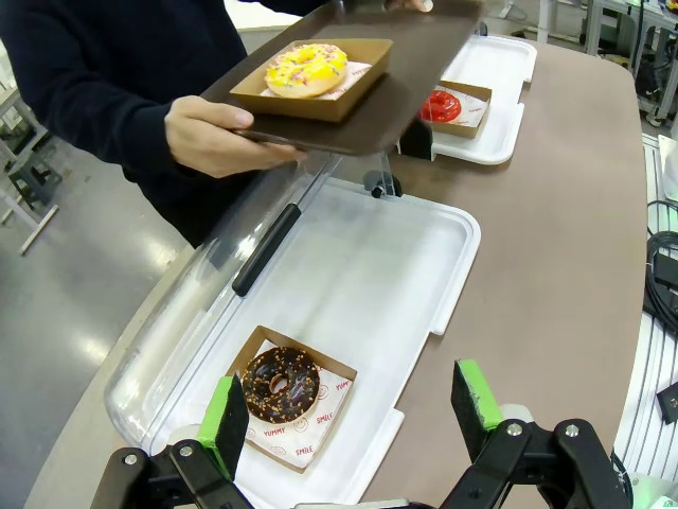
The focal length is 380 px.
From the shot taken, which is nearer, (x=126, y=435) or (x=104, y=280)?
(x=126, y=435)

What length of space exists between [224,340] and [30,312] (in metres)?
2.336

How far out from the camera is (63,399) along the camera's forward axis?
1.521 meters

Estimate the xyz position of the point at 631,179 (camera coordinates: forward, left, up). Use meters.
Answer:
(0.503, -0.498, 0.136)

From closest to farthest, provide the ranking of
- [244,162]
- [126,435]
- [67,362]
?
[126,435]
[244,162]
[67,362]

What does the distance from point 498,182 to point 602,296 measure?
9.25 inches

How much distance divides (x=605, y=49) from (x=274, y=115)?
2.594 metres

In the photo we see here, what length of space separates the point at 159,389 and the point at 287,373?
0.166 metres

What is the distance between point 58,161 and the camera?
2915 millimetres

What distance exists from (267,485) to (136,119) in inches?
16.83

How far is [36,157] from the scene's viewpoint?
249.8cm

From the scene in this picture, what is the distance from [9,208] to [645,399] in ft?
14.572

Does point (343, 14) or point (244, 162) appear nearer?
point (244, 162)

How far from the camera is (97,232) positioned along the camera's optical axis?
214.3 cm

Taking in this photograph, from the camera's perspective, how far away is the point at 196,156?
0.352 meters

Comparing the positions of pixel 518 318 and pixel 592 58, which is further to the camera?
pixel 592 58

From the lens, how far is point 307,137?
0.341m

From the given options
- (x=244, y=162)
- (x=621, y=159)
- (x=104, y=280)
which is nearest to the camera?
(x=244, y=162)

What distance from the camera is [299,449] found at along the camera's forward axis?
39.0 cm

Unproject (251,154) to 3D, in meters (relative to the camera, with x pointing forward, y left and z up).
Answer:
(0.349, 0.081, 0.100)

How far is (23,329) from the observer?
1.838 meters

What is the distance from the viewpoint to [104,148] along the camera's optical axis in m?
0.377

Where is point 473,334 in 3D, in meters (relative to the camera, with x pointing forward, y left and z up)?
(0.437, -0.163, -0.090)
